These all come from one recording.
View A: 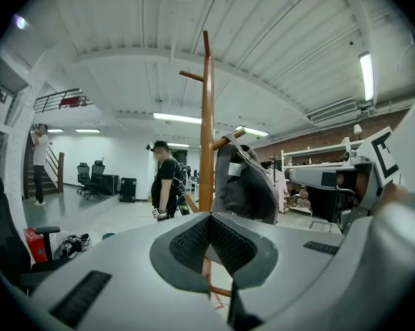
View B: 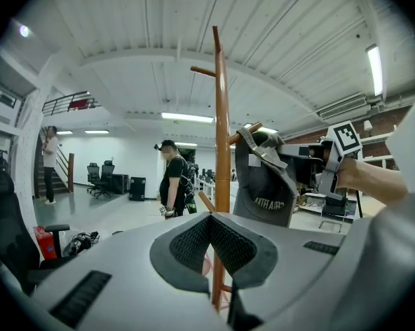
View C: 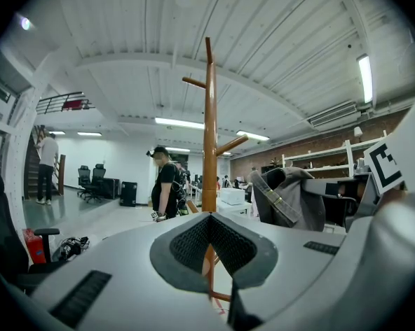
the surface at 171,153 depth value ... 15.4 ft
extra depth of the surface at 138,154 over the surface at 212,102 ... 10.9 ft
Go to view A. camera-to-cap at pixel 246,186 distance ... 0.8 ft
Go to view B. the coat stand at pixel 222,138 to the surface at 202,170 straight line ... 15.2 ft
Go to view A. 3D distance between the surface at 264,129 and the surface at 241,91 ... 7.5 ft
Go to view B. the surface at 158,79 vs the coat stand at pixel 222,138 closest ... the coat stand at pixel 222,138
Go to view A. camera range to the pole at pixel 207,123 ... 0.8 ft
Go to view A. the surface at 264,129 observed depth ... 11.7 ft
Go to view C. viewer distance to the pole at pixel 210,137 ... 0.8 ft
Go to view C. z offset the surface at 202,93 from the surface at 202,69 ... 2.3 ft
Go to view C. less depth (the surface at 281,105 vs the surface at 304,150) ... the surface at 281,105
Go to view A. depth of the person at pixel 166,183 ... 3.5 ft
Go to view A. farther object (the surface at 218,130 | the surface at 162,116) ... the surface at 218,130
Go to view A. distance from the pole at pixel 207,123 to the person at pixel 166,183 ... 3.3 ft
